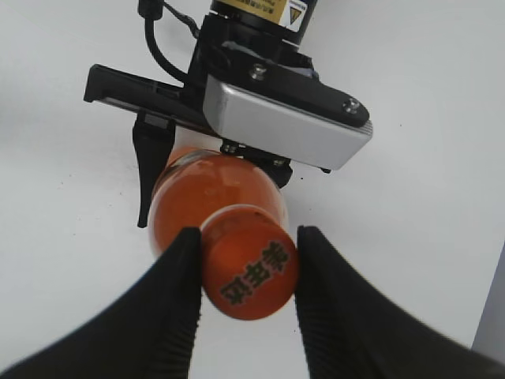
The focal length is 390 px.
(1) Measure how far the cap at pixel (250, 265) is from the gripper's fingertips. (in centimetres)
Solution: 1.2 cm
